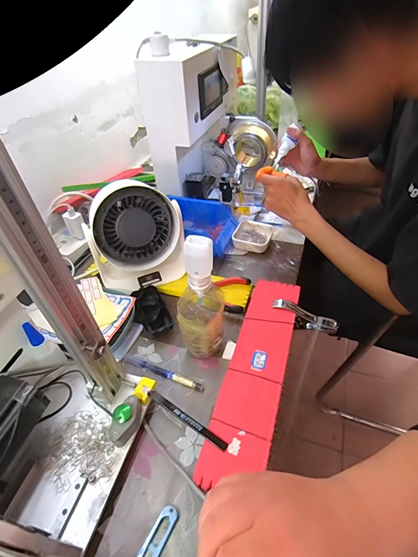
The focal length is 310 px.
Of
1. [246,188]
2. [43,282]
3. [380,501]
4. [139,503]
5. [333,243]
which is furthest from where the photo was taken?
[246,188]

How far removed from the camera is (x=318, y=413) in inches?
41.38

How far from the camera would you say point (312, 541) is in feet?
0.632

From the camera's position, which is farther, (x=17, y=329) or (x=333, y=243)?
(x=333, y=243)

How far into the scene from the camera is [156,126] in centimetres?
65.2

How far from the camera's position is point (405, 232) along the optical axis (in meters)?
0.506

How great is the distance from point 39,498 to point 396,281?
0.607 meters

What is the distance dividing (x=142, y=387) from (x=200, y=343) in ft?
0.344

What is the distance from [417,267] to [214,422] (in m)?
0.409

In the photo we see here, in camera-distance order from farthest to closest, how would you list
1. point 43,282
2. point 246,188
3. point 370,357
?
point 370,357, point 246,188, point 43,282

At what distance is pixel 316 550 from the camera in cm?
19.0

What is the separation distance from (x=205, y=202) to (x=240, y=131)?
0.196m

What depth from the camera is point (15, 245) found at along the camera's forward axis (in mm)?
254

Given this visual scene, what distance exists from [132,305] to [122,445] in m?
0.226

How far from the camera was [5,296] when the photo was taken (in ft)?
1.140

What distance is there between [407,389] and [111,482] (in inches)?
43.42

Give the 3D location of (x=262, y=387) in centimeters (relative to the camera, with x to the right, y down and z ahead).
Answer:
(7.6, 15.5, 44.0)

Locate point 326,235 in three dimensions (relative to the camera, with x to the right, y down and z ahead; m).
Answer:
(0.229, -0.085, 0.607)

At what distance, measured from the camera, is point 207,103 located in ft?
2.315

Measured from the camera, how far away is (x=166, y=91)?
0.597m

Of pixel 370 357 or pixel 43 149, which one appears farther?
pixel 370 357

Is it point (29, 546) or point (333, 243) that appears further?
point (333, 243)

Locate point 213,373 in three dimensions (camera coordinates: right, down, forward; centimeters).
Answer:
(0.8, 15.0, 48.6)
